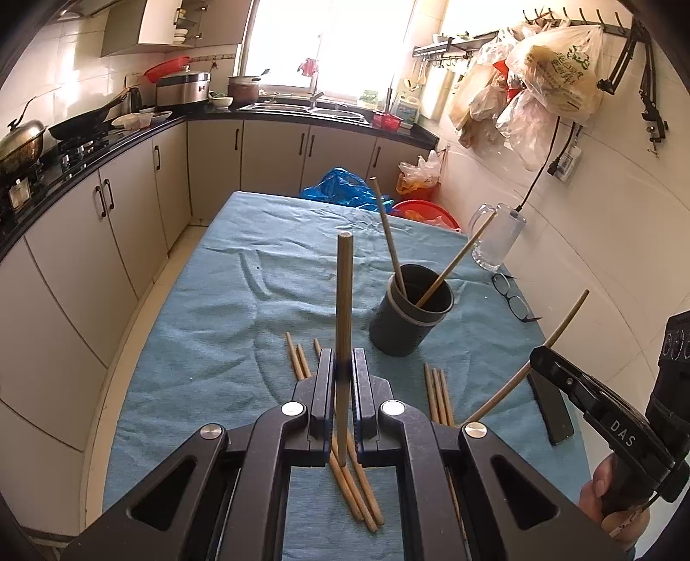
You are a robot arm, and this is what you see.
Prompt: please estimate depth for the dark grey holder at (412, 317)
A: 14.5 cm B: 29.0 cm
Response: B: 29.0 cm

Prompt: Report the depth value at the spot at (302, 94).
A: 106.3 cm B: 155.5 cm
Response: B: 155.5 cm

Prompt: How far is the spot at (501, 349) from where the picture was taken?
A: 39.7 cm B: 8.4 cm C: 18.2 cm
Response: A: 39.7 cm

Prompt: In this picture, how far from the camera is the spot at (258, 331)?
A: 32.7 cm B: 7.4 cm C: 68.5 cm D: 15.6 cm
Response: A: 32.7 cm

Prompt: In three-dimensional space, how far apart are the spot at (472, 225) and the dark grey holder at (412, 317)?
A: 189.7 cm B: 39.9 cm C: 414.0 cm D: 87.0 cm
Response: B: 39.9 cm

Prompt: Which of these two is further from the camera: the spot at (317, 349), the spot at (169, 250)?
A: the spot at (169, 250) B: the spot at (317, 349)
Response: A: the spot at (169, 250)

Prompt: Give me the range from the camera to the spot at (472, 225).
A: 101.2 cm B: 31.3 cm C: 17.4 cm D: 56.3 cm
Response: D: 56.3 cm

